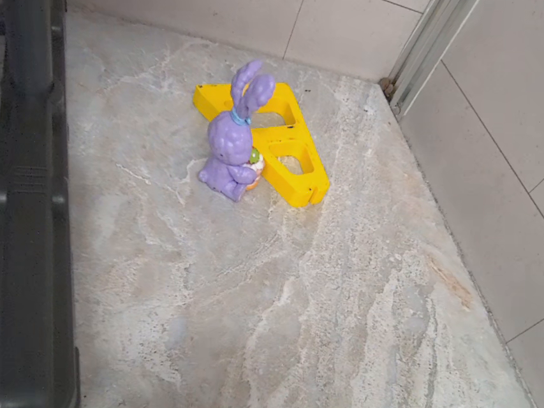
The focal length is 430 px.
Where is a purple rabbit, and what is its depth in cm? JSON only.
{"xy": [230, 175], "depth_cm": 31.1}
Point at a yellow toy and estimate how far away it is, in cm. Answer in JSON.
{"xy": [302, 189], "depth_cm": 34.1}
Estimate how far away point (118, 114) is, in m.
0.334
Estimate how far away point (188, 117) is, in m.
0.360
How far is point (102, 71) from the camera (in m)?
0.357
